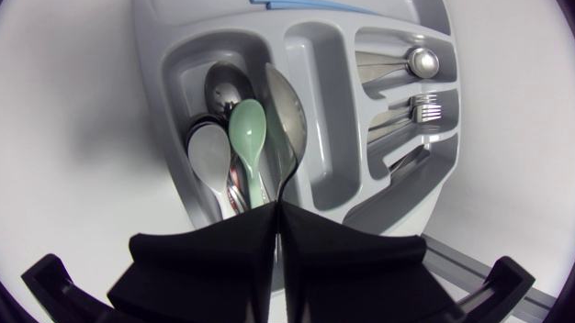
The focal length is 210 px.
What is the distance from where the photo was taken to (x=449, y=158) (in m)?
0.26

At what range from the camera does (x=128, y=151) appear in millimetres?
107

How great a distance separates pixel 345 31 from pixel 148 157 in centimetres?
15.2

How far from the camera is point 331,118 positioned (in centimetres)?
15.1

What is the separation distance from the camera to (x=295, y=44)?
13.0 centimetres

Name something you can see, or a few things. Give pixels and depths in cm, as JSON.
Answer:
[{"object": "green spoon", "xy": [244, 134], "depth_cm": 12.3}, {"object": "large metal spoon", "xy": [286, 106], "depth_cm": 9.8}]

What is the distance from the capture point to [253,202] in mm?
146

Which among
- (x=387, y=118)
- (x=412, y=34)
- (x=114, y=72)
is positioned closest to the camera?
(x=114, y=72)

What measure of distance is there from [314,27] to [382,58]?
118 mm

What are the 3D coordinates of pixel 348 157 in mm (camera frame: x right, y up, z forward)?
(46, 3, 153)

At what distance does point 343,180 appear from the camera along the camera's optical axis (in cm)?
16.3

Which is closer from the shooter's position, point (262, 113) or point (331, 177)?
point (262, 113)

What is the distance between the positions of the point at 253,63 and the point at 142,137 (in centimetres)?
8.5

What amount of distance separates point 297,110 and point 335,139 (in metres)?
0.07

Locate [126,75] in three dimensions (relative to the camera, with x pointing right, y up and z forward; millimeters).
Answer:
(-101, 53, 94)

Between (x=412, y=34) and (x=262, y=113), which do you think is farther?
(x=412, y=34)

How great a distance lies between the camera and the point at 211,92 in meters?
0.12

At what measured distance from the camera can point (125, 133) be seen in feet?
0.34
